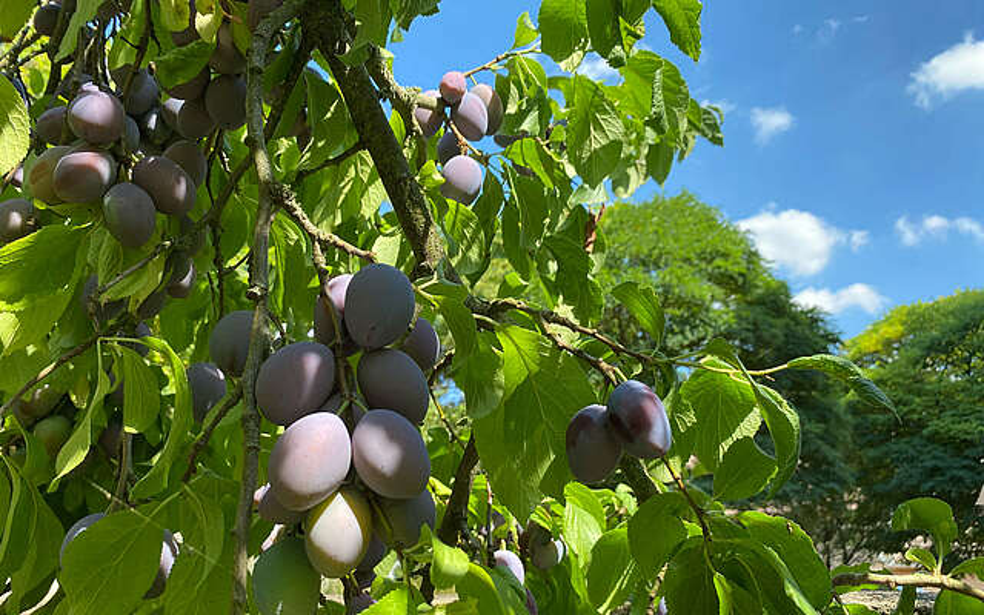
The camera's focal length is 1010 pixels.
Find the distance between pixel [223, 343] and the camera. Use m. 0.578 m.
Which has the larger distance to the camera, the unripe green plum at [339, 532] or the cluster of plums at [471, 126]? The cluster of plums.
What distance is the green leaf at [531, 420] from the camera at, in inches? 21.5 in.
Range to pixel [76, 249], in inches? 24.7 in.
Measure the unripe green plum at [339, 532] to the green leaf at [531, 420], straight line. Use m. 0.171 m.
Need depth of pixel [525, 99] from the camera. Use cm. 93.5 cm.
